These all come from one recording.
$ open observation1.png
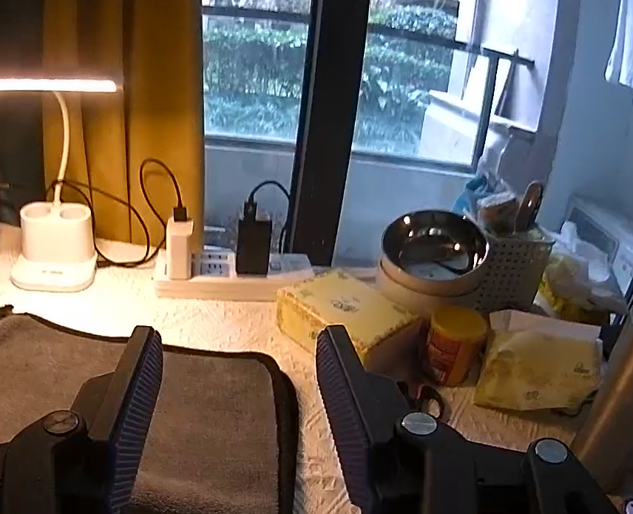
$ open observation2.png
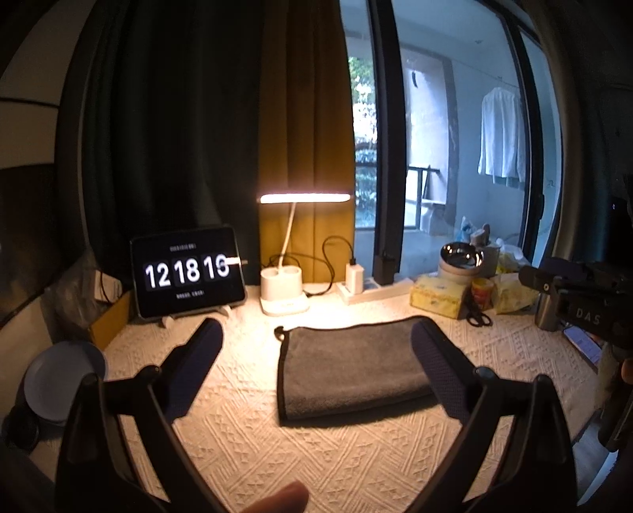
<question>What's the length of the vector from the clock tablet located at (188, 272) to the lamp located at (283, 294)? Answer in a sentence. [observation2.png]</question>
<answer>As the crow flies, the clock tablet located at (188, 272) to the lamp located at (283, 294) is 0.217 m.</answer>
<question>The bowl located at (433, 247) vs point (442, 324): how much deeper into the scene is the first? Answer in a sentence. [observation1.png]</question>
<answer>The camera's distance to the bowl located at (433, 247) is greater than its distance to point (442, 324) by 0.086 m.</answer>
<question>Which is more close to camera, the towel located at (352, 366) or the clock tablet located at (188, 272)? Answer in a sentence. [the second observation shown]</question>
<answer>Of the towel located at (352, 366) and the clock tablet located at (188, 272), nearest the camera position is the towel.</answer>
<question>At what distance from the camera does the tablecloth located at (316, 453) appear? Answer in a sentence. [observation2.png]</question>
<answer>The distance between the camera and the tablecloth located at (316, 453) comes out to 0.203 m.</answer>
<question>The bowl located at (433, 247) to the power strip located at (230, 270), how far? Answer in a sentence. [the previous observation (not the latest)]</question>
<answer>The vector from the bowl located at (433, 247) to the power strip located at (230, 270) has a length of 0.238 m.</answer>
